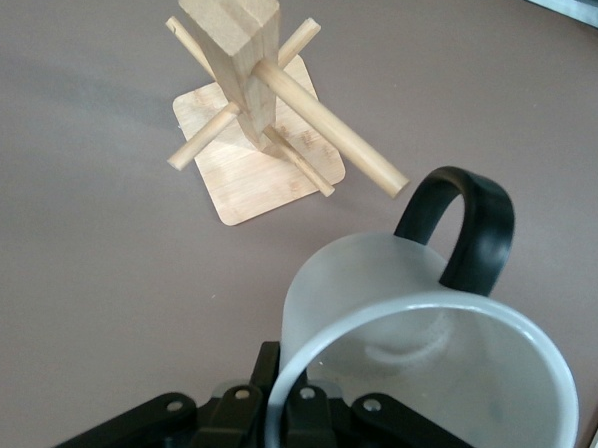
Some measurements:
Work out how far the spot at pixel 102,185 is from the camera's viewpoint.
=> 462 mm, roughly.
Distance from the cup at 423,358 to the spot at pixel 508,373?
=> The distance is about 48 mm.
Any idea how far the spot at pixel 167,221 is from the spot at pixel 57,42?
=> It's about 235 mm.
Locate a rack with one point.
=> 254,82
